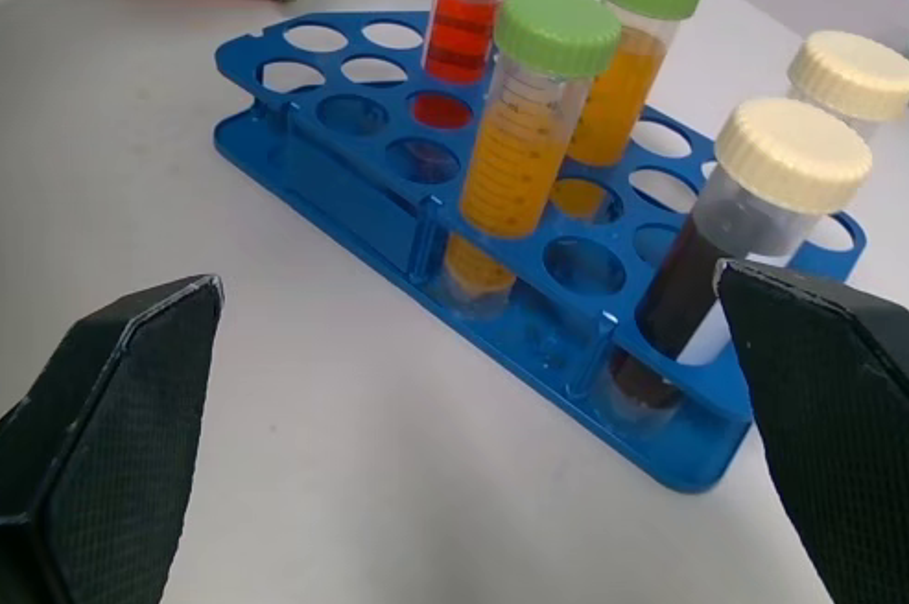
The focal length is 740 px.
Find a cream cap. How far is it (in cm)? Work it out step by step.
Location: (786, 150)
Endpoints: (731, 117), (854, 191)
Size in the image = √((854 − 731)² + (191 − 117)²) = 144 px
Physical size ≈ 3.3 cm
Depth = focal length × physical size ÷ size in the image = 740 × 3.3 ÷ 144 = 17.0 cm
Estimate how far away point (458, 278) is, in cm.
26.2
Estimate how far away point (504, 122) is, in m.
0.22
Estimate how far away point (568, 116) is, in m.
0.21
